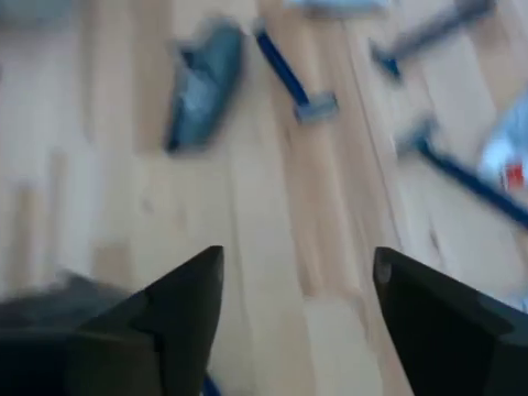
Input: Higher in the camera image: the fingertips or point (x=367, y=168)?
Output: Point (x=367, y=168).
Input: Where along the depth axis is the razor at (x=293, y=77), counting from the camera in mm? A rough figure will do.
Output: 318 millimetres.
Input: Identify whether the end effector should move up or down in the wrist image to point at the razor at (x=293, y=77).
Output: Up.
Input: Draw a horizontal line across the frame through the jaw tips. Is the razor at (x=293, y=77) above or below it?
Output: Above.
